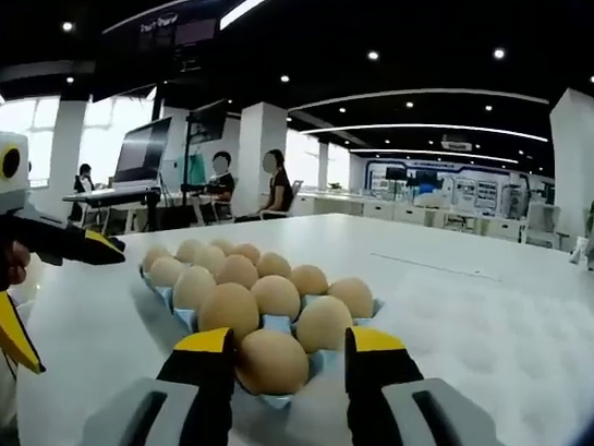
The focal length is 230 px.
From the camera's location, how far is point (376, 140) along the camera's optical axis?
5.800m

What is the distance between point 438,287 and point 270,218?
80.80 inches

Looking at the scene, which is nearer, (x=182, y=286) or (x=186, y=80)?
(x=182, y=286)

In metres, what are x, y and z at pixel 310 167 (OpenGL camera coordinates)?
(0.345, 1.447, -5.876)

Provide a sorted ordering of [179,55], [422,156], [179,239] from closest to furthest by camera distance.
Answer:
[179,239]
[179,55]
[422,156]

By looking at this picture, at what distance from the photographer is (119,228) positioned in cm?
172.4

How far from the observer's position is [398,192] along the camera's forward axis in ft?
17.812

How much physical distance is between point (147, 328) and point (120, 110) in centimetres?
485.8

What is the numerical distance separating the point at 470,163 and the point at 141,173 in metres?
7.112

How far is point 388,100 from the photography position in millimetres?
3902

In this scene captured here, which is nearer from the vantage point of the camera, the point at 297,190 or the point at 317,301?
the point at 317,301

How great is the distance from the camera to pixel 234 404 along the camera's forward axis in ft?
0.341

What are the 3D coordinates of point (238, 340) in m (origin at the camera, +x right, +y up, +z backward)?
(-0.036, -0.072, -0.125)

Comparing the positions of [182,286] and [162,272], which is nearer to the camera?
[182,286]

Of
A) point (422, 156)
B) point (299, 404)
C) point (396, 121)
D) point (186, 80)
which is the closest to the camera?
point (299, 404)

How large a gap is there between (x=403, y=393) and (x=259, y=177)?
4496mm

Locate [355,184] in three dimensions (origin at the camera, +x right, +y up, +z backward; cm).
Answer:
(157.1, 101.4, -594.4)

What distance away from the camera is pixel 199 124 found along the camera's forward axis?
170.2 centimetres

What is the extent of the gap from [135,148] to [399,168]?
18.842 feet

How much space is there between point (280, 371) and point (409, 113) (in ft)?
17.906

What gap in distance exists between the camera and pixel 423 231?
0.774m

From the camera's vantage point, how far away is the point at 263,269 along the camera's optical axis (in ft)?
0.745

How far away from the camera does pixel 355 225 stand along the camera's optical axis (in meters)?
0.851
